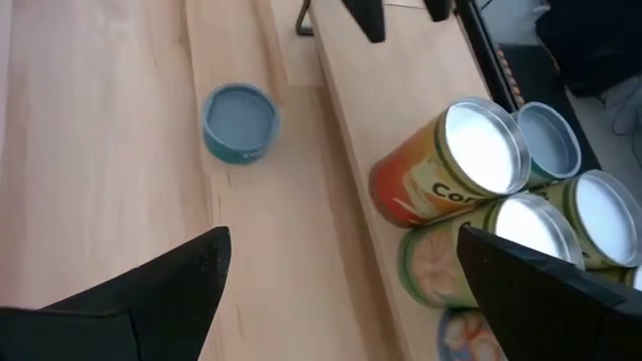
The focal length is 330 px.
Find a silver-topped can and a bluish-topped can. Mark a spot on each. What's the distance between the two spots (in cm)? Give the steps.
Silver-topped can: pixel (598, 206), depth ~ 22.6 cm
Bluish-topped can: pixel (242, 120), depth ~ 28.1 cm
Offset across the image ~ 27.1 cm
Depth offset = 28.1 - 22.6 = 5.5 cm
Total distance = sqrt(offset across the image**2 + depth offset**2) = sqrt(27.1**2 + 5.5**2) = 27.7 cm
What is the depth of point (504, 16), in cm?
207.7
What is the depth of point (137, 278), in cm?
6.9
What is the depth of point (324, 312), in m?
0.282
